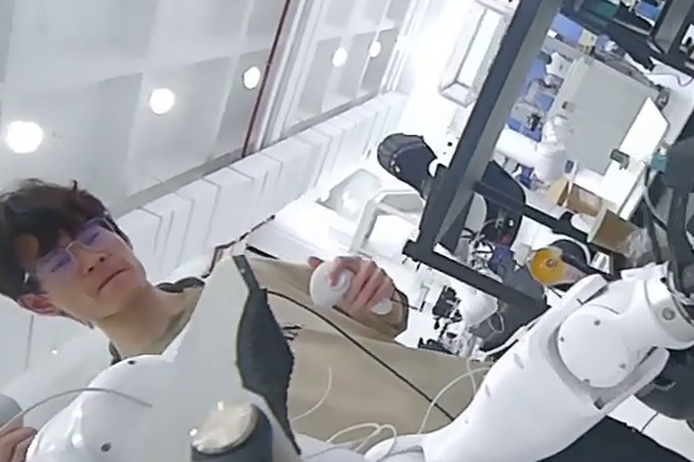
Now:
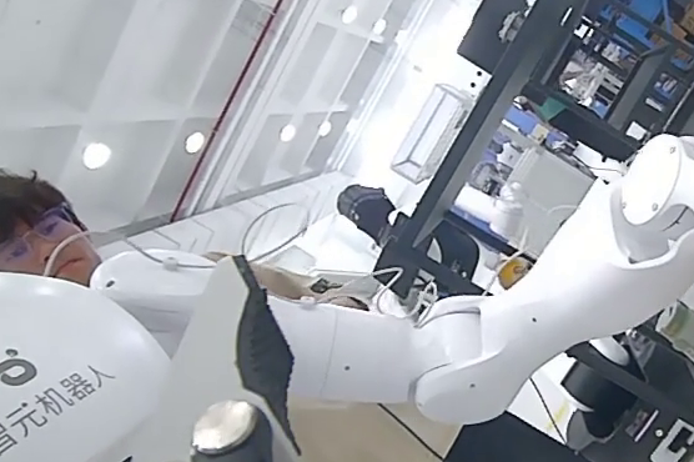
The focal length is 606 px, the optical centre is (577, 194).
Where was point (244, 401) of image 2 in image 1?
on the gripper
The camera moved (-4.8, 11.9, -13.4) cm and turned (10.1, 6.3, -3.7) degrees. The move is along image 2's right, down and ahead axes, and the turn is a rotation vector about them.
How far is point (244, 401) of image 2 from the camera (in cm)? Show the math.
Match in image 1: it moves with the camera, so can't triangulate
Depth by eye: about 8.3 cm
